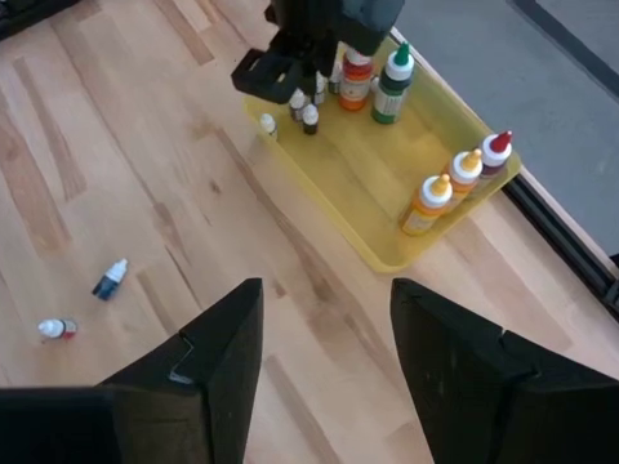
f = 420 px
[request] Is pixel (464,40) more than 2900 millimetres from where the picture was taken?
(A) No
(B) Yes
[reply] A
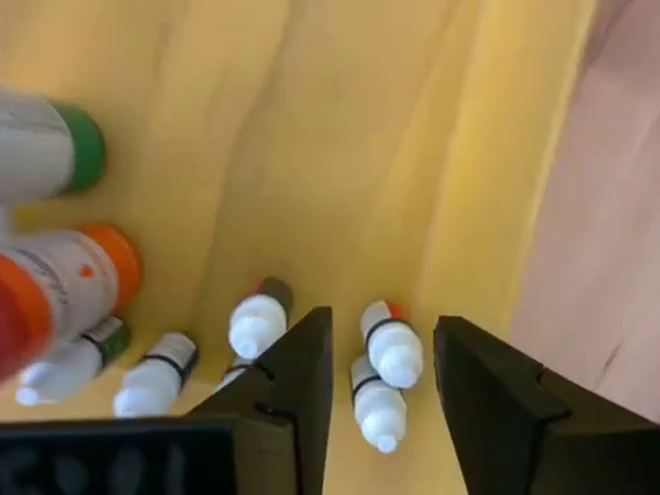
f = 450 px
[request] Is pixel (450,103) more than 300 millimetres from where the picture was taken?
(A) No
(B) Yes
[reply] A
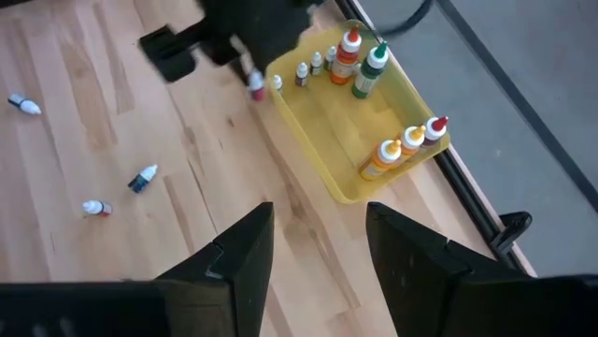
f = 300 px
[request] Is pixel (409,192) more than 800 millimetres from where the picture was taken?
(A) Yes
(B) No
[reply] B
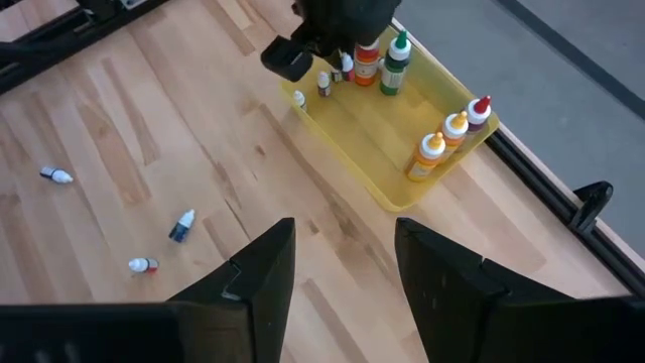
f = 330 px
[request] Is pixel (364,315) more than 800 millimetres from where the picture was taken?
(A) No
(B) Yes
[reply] A
